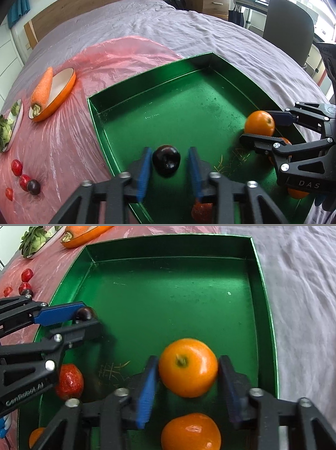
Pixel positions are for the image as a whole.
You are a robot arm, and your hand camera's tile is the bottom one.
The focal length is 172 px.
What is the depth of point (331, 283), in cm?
15.6
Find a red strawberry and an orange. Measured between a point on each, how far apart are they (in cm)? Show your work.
Red strawberry: pixel (69, 381), depth ≈ 10.7 cm
Orange: pixel (188, 367), depth ≈ 9.6 cm
Offset across the image ≈ 10.0 cm
Depth offset = 10.7 - 9.6 = 1.1 cm
Total distance = sqrt(offset across the image^2 + depth offset^2) = sqrt(10.0^2 + 1.1^2) = 10.1 cm
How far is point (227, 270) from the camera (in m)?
0.19
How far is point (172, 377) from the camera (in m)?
0.10
